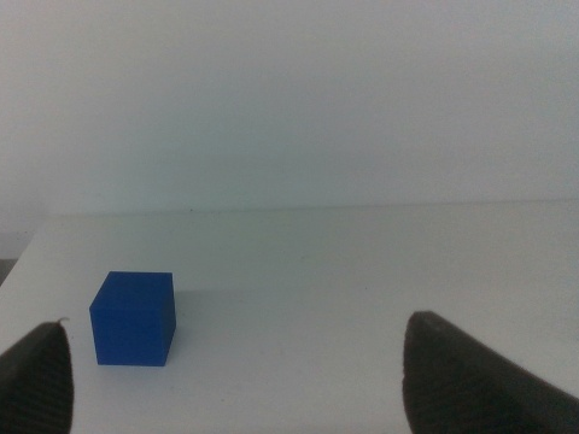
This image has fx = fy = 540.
Q: How far is the blue cube at (x=133, y=316) from the end effector fingertips in cm?
A: about 27.7 centimeters
